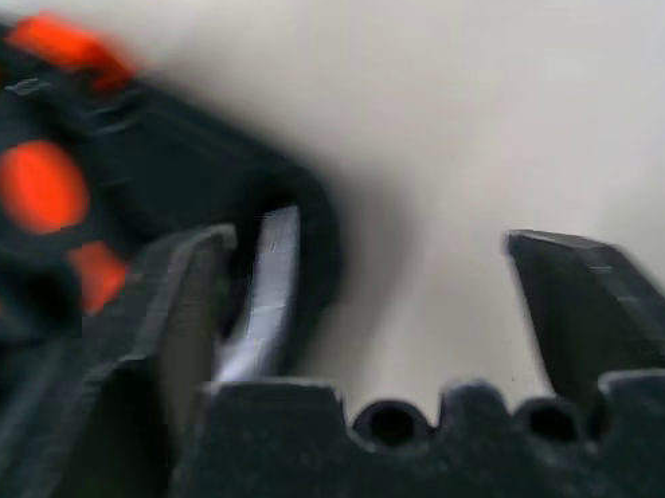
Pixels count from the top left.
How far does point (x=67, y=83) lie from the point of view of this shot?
19.3 cm
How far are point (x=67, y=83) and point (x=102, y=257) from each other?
7.4 cm
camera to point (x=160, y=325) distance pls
6.8 cm
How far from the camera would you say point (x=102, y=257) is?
16.7 cm
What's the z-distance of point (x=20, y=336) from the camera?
16.7 cm
